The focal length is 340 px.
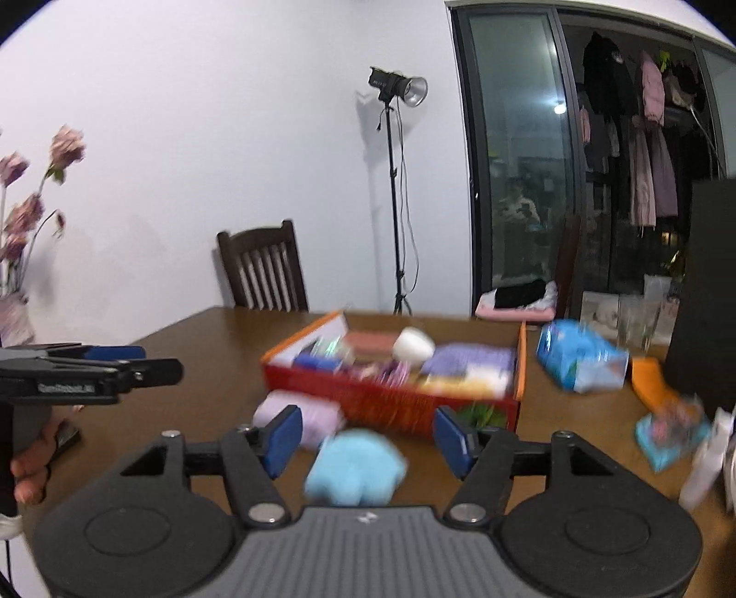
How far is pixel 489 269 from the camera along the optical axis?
191.1cm

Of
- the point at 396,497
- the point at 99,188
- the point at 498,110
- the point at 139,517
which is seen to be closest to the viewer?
the point at 139,517

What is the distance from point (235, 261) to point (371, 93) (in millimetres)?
1456

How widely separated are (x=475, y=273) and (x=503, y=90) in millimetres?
1131

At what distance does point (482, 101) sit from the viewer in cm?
154.5

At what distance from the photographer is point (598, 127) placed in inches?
80.78

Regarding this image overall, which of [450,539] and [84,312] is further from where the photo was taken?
[84,312]

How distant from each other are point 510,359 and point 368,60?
80.71 inches

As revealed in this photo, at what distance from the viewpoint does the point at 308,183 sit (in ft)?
4.640

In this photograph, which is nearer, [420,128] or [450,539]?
[450,539]

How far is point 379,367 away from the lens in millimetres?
516

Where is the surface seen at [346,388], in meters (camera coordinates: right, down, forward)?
(-0.025, 0.063, 0.382)

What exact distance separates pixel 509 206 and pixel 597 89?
1.348 m

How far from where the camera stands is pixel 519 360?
0.388 m

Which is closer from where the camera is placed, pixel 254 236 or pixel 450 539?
pixel 450 539

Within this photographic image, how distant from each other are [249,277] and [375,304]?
117.4 cm

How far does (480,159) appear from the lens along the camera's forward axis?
5.503 feet

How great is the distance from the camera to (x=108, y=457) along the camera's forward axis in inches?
13.22

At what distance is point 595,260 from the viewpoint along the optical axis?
2.897 metres

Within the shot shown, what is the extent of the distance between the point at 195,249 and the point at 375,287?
52.37 inches

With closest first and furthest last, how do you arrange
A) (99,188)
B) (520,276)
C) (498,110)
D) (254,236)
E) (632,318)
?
(632,318)
(99,188)
(254,236)
(498,110)
(520,276)

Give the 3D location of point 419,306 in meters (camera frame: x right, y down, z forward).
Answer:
(0.301, -0.157, 2.051)

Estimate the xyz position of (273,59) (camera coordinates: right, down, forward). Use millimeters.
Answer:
(-393, -1115, 1034)
